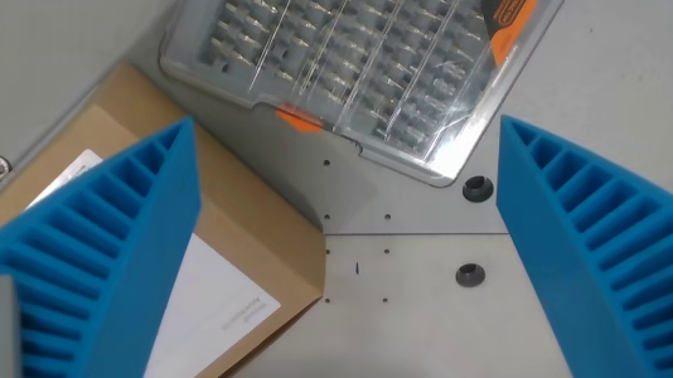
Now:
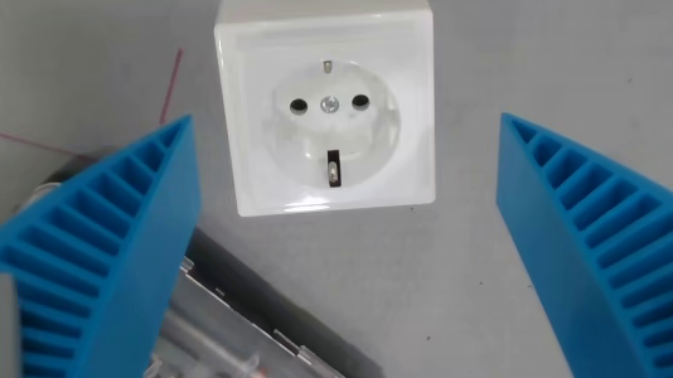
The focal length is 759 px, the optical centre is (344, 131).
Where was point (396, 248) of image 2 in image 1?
out of view
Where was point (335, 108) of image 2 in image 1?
out of view
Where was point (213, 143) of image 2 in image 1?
out of view
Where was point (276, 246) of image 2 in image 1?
out of view
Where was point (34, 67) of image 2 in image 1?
out of view
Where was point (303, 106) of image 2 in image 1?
out of view
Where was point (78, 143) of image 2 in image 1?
out of view
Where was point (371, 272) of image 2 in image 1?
out of view
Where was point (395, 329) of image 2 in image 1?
out of view
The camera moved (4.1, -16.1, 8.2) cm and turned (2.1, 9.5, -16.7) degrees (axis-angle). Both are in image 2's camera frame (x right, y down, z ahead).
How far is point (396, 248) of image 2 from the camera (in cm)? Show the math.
Same point in image 1: out of view, so can't triangulate
Estimated depth ≈ 29.4 cm
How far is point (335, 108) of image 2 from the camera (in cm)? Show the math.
Same point in image 1: out of view, so can't triangulate
Estimated depth ≈ 23.5 cm
